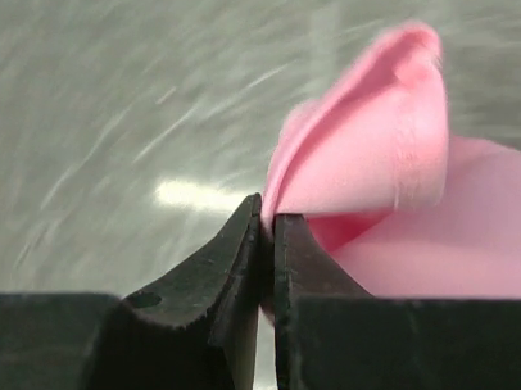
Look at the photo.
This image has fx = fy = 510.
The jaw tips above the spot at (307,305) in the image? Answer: yes
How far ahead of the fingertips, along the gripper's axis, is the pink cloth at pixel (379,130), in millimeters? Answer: approx. 24 mm
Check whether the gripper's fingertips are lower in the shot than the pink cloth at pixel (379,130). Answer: yes
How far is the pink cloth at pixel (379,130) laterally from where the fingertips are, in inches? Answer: right: 1.3 in
